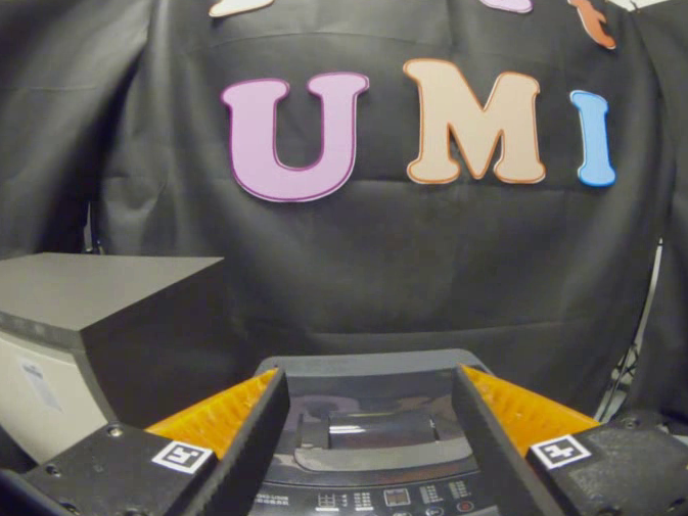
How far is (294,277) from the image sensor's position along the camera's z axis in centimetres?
67.2

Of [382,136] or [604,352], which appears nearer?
[382,136]

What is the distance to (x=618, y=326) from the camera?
2.405 feet

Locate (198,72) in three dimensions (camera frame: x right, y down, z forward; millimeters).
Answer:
(-326, -447, 565)

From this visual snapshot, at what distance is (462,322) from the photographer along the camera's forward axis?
70.4 centimetres

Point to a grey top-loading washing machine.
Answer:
[370,430]

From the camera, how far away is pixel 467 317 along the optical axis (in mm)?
702

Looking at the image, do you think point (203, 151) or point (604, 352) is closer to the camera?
point (203, 151)

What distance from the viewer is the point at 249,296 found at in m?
0.690

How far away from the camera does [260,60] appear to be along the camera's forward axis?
56.7 cm

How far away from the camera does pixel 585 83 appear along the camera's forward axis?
58.2 cm

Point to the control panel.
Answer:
(380, 503)

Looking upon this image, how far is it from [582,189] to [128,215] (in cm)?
102.4

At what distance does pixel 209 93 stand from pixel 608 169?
0.976 m

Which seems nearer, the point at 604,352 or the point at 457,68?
the point at 457,68

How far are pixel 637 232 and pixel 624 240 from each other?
0.232ft

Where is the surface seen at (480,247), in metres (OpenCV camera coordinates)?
(0.288, -0.023, 0.666)

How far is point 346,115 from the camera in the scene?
1.964 ft

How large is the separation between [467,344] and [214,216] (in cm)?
64.5
